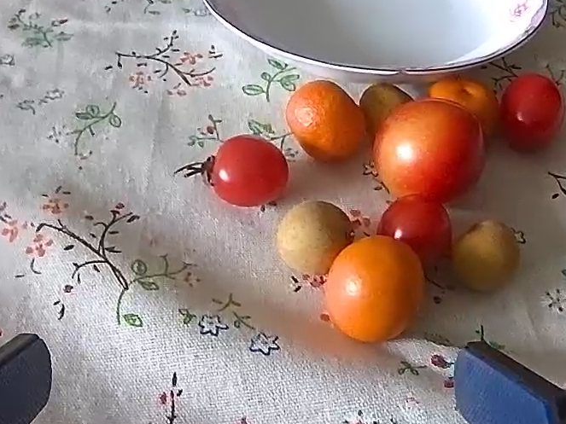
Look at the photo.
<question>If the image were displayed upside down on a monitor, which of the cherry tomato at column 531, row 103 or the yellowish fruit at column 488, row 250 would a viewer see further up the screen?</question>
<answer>the yellowish fruit</answer>
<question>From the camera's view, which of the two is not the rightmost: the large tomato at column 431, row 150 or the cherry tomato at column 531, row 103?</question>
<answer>the large tomato</answer>
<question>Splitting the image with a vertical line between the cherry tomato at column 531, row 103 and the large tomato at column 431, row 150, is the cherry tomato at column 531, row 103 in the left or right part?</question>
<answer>right</answer>
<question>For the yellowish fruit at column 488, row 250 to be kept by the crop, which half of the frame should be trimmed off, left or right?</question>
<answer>left</answer>
